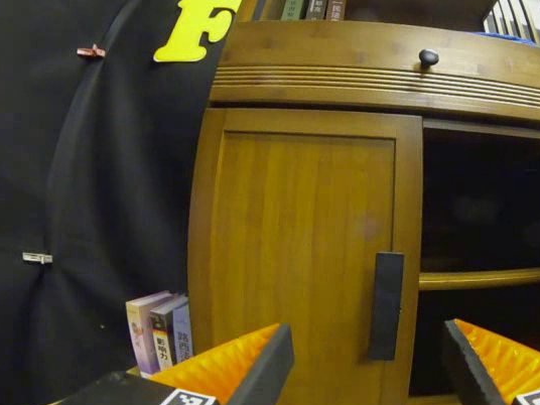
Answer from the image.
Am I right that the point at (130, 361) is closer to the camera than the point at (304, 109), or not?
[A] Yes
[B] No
B
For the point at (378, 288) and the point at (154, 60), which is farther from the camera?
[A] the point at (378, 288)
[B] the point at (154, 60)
B
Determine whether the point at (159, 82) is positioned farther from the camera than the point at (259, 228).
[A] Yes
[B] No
A
